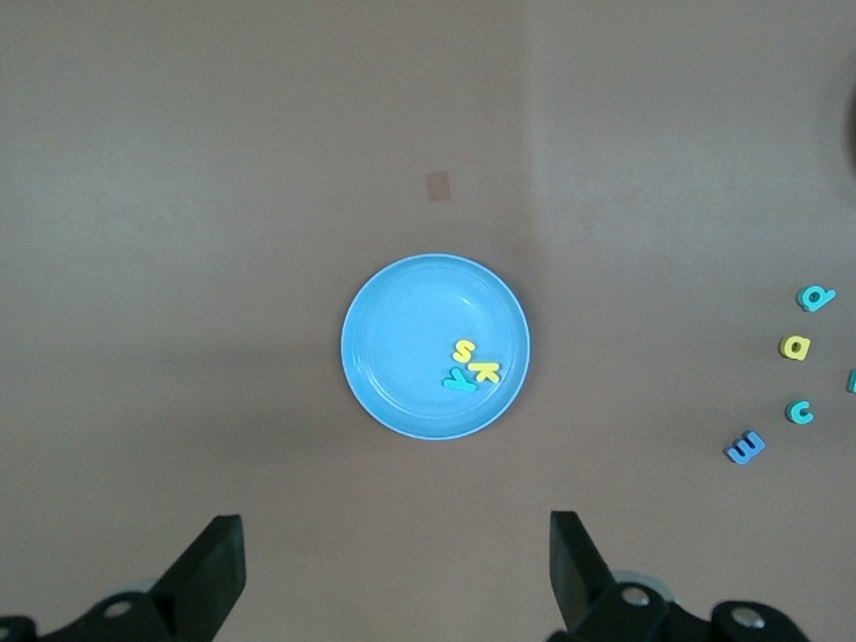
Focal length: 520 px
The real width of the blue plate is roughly 0.20m.
